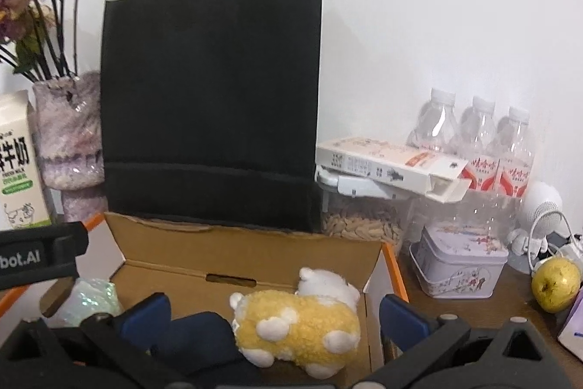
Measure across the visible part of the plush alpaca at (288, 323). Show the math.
Actual span ≈ 9.7 cm
Edge pixels: (232, 323), (359, 323)
Apparent span = 359 - 232 = 127 px
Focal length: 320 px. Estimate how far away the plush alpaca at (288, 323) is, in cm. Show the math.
Distance from the camera = focal length · actual span / apparent span = 320 · 9.7 / 127 = 24.4 cm
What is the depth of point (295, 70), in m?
0.268
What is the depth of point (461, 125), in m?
0.365
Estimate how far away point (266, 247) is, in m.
0.334
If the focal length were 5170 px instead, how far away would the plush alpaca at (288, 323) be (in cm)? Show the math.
Distance from the camera = focal length · actual span / apparent span = 5170 · 9.7 / 127 = 394.9 cm
